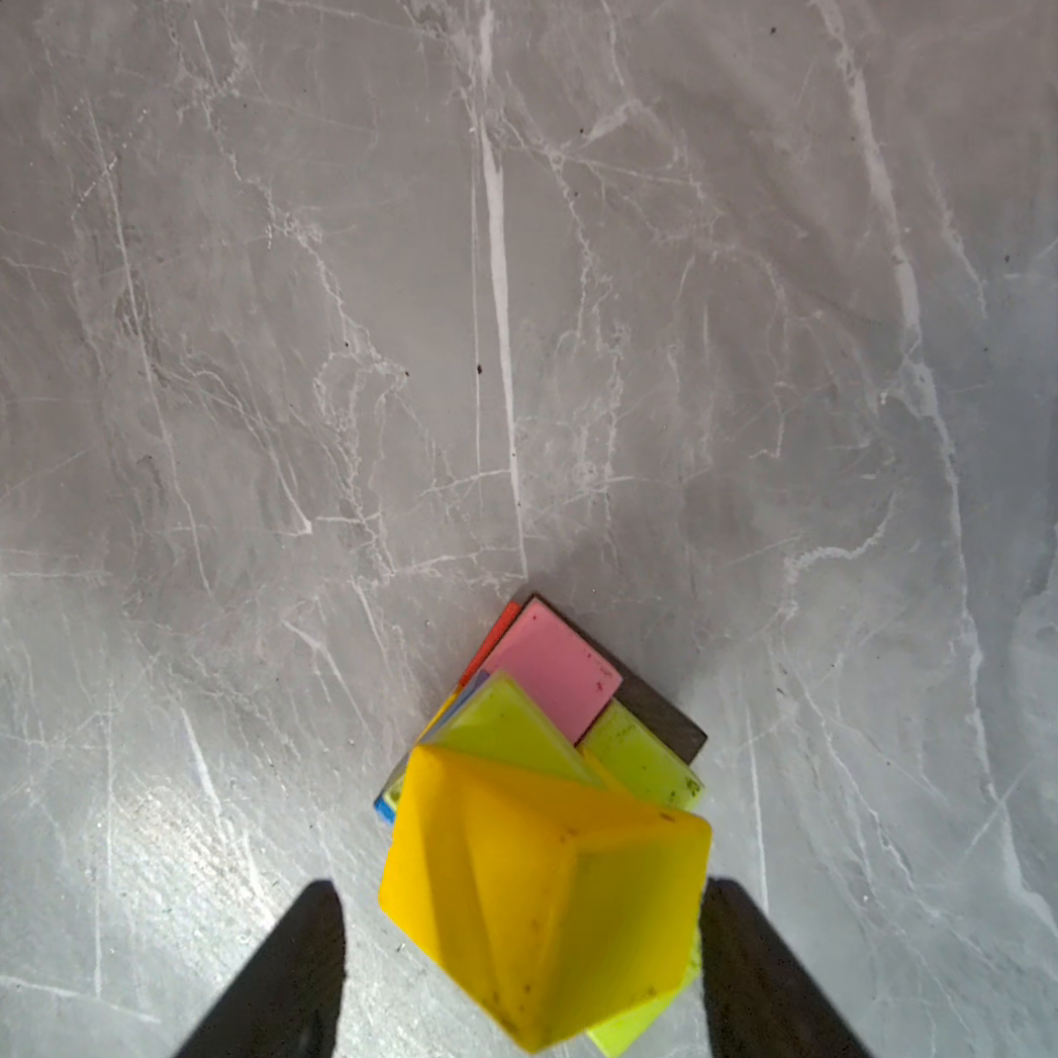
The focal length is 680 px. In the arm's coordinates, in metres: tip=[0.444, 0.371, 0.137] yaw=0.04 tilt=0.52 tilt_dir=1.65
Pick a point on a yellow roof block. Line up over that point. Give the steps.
Yellow roof block: pixel (545, 917)
Going straight down, the gripper lands at: (515, 910)
Error right in the image ≈ 0.004 m
Error up in the image ≈ 0.000 m
Image right, in the arm's axes = (cos(yaw), sin(yaw)) = (cos(0.04), sin(0.04)) = (0.999, 0.040)
Image up, in the arm's axes = (-sin(yaw), cos(yaw)) = (-0.040, 0.999)
Move = error right * image right + error up * image up = 0.004 * (0.999, 0.040) + 0.000 * (-0.040, 0.999) = (0.004, 0.000) m
New position = tip + move = (0.444, 0.371) + (0.004, 0.000) = (0.448, 0.371) m
Length of the move = sqrt(0.004^2 + 0.000^2) = 0.004 m
Lined up before the move (within 0.02 m)? 0.004 < 0.02, so yes
